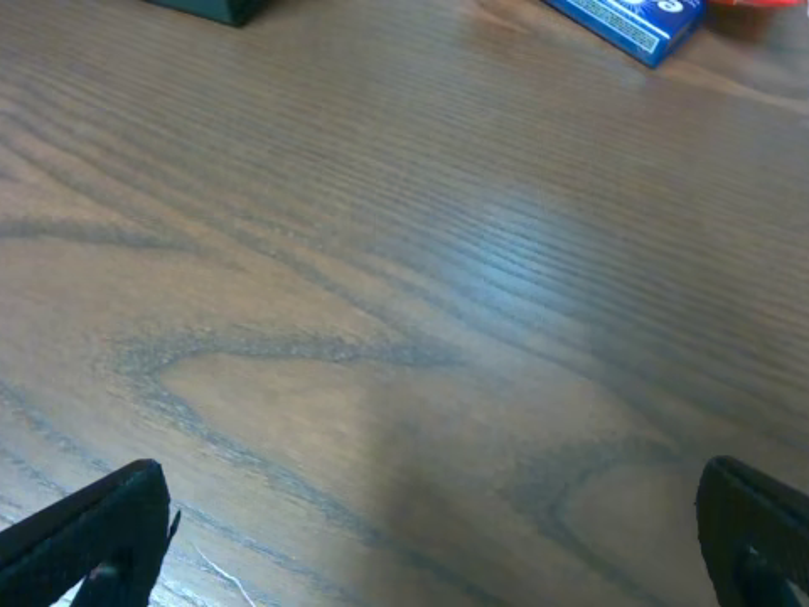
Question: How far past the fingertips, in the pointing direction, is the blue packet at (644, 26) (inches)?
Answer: 8.5 in

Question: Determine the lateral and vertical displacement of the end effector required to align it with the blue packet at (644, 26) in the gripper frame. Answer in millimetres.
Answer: Right 102 mm, up 83 mm

